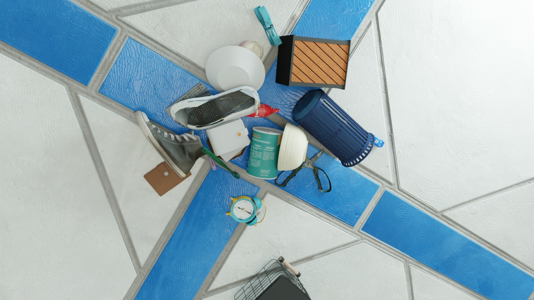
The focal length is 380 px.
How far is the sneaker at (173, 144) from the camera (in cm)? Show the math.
Edge pixels: (134, 111), (190, 171)
Real size across the line of sight ≈ 23.7 cm
Size in the image = √((190 - 134)² + (171 - 111)²) = 82 px
Depth = focal length × real size / size in the image = 380 × 23.7 / 82 = 109.8 cm
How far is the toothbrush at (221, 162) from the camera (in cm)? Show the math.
Edge pixels: (201, 147), (239, 178)
Real size across the line of sight ≈ 14.8 cm
Size in the image = √((239 - 201)² + (178 - 147)²) = 49 px
Depth = focal length × real size / size in the image = 380 × 14.8 / 49 = 114.8 cm
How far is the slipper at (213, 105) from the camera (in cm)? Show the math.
Edge pixels: (173, 119), (258, 96)
Real size across the line of sight ≈ 25.9 cm
Size in the image = √((258 - 173)² + (119 - 96)²) = 88 px
Depth = focal length × real size / size in the image = 380 × 25.9 / 88 = 111.8 cm
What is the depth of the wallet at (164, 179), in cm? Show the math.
Edge pixels: (159, 195), (190, 172)
Real size across the line of sight ≈ 12.2 cm
Size in the image = √((190 - 159)² + (195 - 172)²) = 39 px
Depth = focal length × real size / size in the image = 380 × 12.2 / 39 = 118.9 cm
